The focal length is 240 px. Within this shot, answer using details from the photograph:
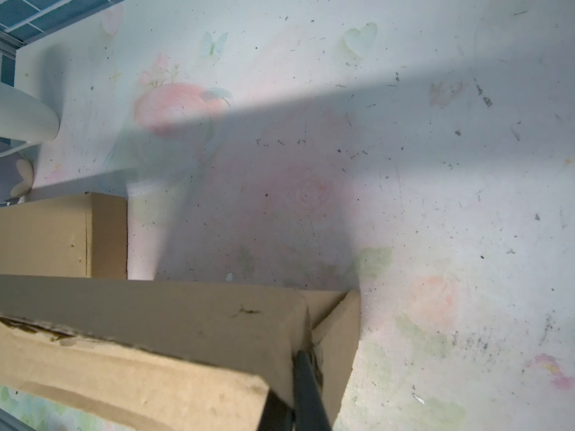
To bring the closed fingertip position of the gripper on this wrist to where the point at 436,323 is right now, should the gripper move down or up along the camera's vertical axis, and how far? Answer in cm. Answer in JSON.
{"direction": "down", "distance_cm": 3.9}

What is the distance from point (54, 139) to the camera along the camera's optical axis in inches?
18.39

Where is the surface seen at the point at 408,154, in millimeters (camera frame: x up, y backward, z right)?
(55, -239, 118)

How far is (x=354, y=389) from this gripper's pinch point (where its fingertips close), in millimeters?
196

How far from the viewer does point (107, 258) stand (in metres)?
0.344

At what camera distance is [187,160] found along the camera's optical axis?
0.342 m

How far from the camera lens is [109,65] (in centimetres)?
42.0

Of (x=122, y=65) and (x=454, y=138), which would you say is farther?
(x=122, y=65)

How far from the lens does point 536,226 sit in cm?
19.9

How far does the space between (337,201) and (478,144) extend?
133 millimetres

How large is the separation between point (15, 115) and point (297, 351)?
58.0cm

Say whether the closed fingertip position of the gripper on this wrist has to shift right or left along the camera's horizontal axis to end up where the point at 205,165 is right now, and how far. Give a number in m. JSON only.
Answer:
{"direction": "left", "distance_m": 0.111}

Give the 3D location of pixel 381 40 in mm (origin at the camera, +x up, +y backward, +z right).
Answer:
(168, -257, 97)

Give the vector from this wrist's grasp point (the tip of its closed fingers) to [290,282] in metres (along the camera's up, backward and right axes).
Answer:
(-0.018, -0.181, 0.004)

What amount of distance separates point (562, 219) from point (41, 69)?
81.5 cm

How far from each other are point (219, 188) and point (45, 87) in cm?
46.6

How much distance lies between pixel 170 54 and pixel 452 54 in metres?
0.363

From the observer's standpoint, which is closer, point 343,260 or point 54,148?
point 343,260

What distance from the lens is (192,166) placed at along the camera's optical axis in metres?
0.338

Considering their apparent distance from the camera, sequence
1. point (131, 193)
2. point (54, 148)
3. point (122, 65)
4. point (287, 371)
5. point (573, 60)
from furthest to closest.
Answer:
point (54, 148) > point (122, 65) > point (131, 193) > point (573, 60) > point (287, 371)

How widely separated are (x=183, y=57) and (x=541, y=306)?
48.2cm

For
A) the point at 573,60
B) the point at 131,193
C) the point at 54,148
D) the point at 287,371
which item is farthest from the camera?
the point at 54,148

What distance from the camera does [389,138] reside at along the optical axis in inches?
9.70

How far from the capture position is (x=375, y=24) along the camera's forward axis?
0.260 m

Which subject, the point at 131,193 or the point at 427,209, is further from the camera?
the point at 131,193

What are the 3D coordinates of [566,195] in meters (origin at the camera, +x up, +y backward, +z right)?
(0.016, -0.194, 0.224)

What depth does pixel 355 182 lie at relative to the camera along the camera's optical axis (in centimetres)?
25.5
